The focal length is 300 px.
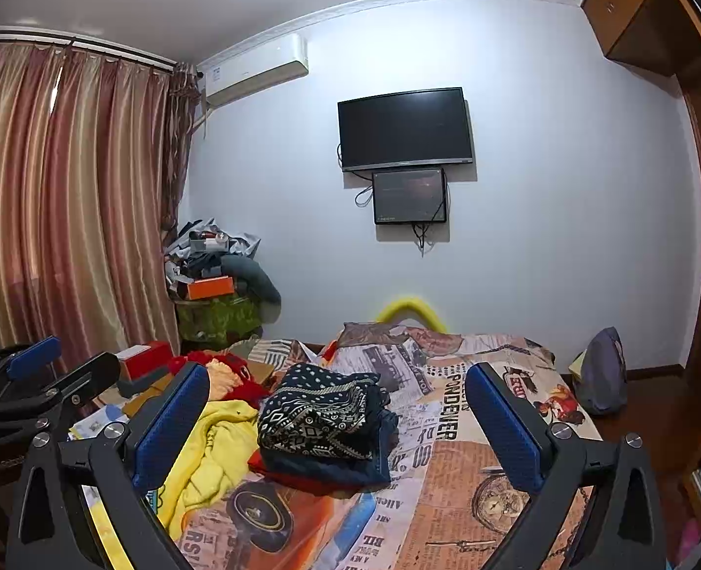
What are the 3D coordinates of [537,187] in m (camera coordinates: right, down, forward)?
(1.024, -0.519, 1.360)

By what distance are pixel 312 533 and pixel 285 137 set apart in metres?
2.024

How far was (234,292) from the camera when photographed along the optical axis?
5.870 feet

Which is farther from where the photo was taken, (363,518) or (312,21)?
(312,21)

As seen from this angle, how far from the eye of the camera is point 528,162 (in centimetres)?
135.0

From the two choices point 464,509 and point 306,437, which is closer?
point 464,509

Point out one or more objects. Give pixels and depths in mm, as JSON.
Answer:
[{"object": "dark patterned garment", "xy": [320, 418], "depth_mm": 446}]

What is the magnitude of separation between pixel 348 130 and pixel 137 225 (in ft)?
4.889

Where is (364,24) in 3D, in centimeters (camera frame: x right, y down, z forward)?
(12.3, -170.6, 145.2)

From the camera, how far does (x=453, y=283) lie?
64.18 inches

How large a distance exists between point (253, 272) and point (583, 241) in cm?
199.5

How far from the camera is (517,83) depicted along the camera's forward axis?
4.115 feet

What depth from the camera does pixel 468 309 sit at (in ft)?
5.330

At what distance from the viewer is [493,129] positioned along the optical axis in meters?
1.378

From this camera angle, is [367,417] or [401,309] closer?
[367,417]

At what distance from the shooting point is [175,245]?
74.56 inches

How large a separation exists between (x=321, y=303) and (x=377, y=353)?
1082 mm

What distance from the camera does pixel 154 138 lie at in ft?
5.647
